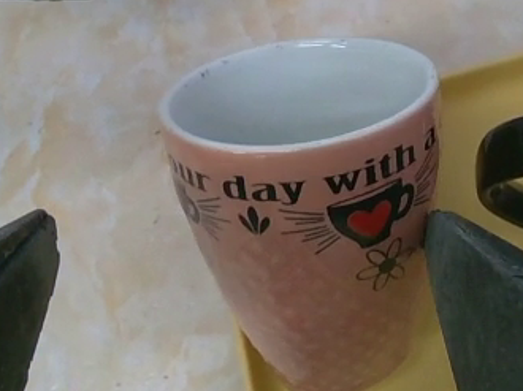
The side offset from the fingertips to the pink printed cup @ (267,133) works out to 6 mm to the right.
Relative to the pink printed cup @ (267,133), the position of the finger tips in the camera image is lower.
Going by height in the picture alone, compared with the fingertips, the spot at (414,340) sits lower.
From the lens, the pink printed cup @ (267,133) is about 176 mm away.
